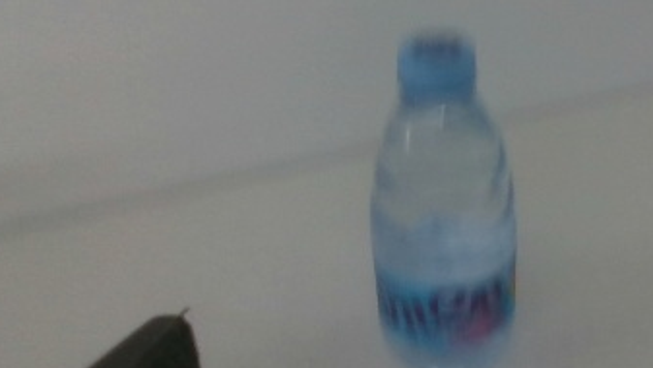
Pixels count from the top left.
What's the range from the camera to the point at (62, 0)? 49.3 centimeters
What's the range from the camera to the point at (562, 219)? 51.9 centimeters
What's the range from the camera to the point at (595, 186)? 54.4 centimeters
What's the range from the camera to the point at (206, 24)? 51.9 centimeters
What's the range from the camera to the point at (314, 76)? 55.6 centimeters
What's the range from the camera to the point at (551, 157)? 57.8 centimeters
